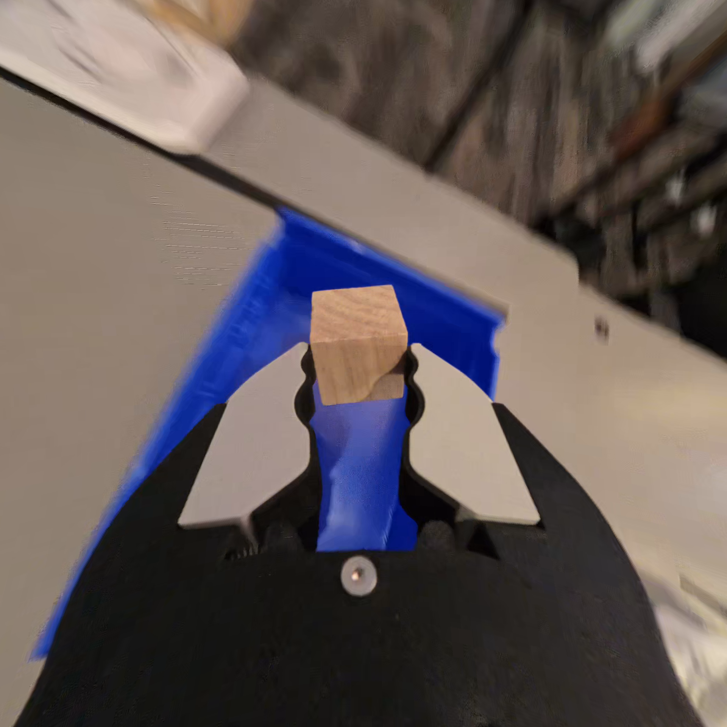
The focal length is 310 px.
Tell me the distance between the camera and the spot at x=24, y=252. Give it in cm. Maybe 25.9 cm.
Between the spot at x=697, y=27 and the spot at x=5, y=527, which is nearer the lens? The spot at x=5, y=527 sits closer.
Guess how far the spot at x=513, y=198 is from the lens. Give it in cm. The depth is 164.3 cm.
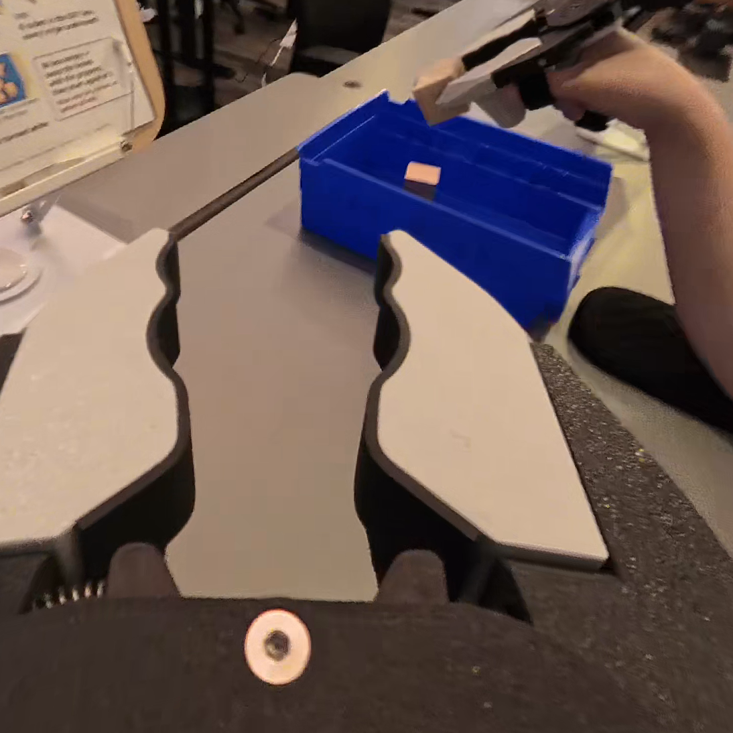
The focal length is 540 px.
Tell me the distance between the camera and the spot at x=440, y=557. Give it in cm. Maybe 7.4 cm.
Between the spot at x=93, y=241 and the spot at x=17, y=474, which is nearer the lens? The spot at x=17, y=474 sits closer.
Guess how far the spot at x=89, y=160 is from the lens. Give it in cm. The depth is 37.7 cm.
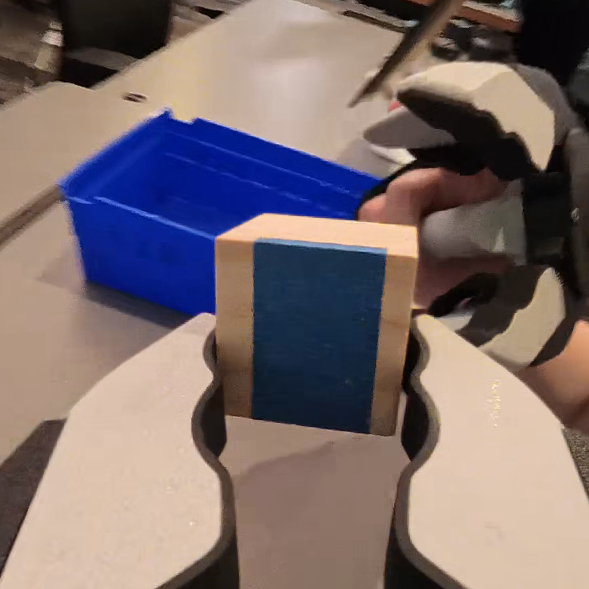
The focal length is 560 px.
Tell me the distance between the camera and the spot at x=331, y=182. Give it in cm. Maybe 64.7 cm.
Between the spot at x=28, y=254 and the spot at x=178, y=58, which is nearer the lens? The spot at x=28, y=254 sits closer.
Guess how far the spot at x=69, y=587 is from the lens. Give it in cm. The depth is 6.4 cm.
